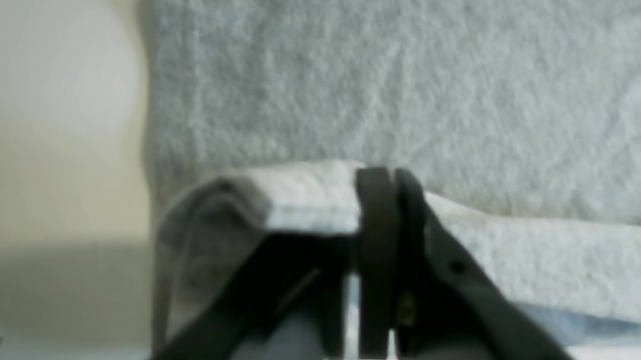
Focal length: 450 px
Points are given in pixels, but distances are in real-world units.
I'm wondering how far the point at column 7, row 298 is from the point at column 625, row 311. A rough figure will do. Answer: Just about 285 millimetres.
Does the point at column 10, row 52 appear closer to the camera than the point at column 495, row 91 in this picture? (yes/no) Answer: yes
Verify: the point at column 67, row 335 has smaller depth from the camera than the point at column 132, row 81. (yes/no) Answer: yes
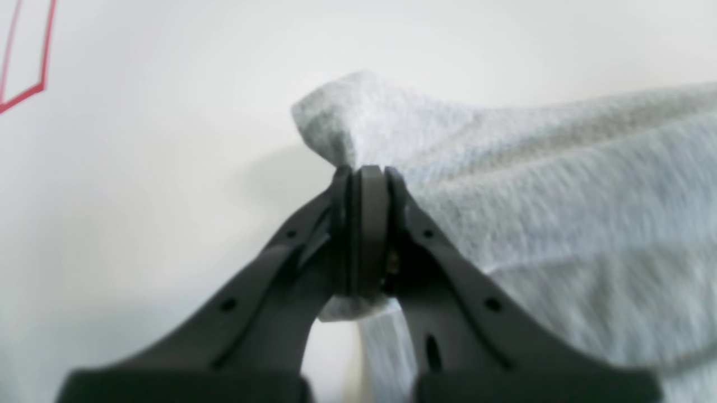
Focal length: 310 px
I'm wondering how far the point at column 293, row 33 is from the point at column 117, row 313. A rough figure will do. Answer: Just about 231 millimetres.
